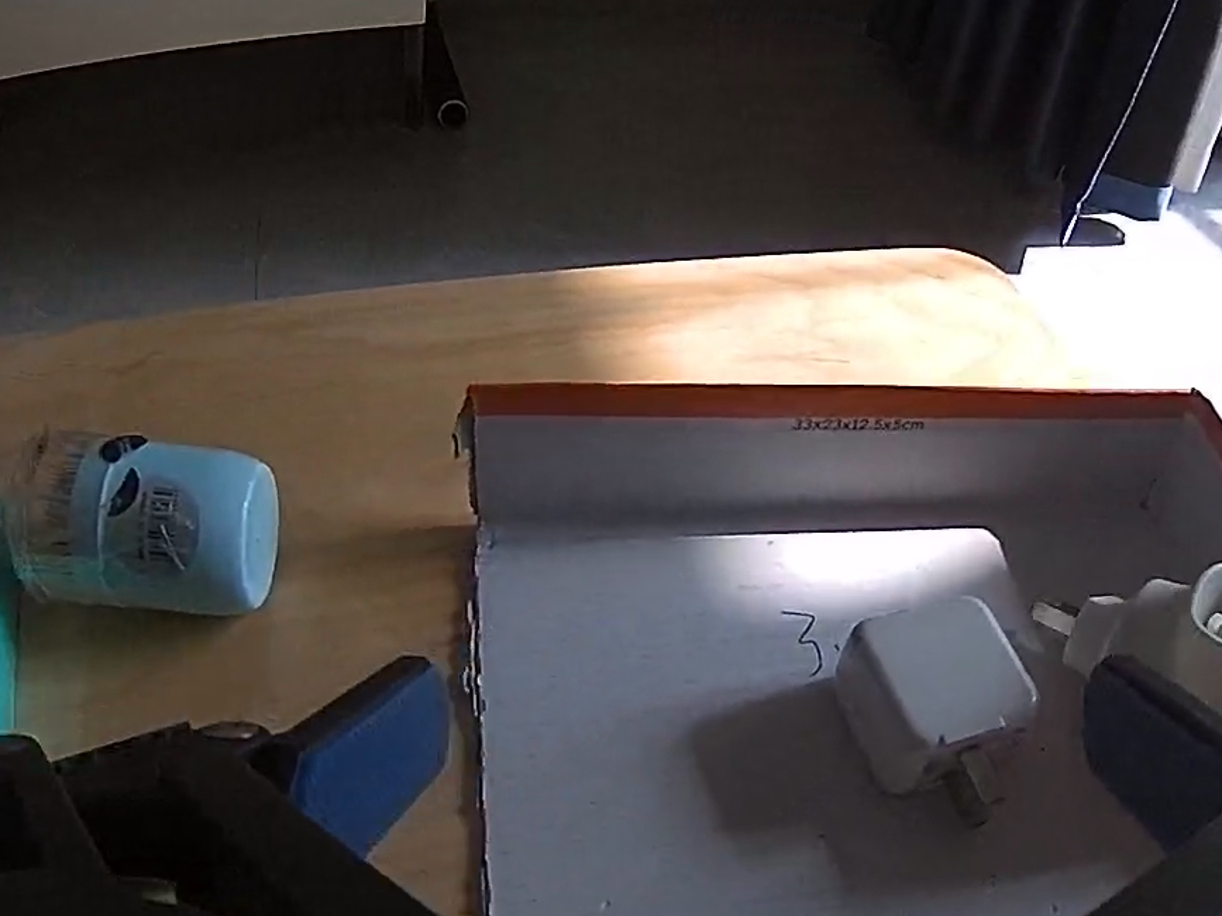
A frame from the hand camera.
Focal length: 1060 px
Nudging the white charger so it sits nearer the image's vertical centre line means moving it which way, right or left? left
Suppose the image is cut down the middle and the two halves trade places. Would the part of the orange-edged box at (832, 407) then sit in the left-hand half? yes
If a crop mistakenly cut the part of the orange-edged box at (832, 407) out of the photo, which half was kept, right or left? left
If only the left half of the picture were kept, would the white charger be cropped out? yes
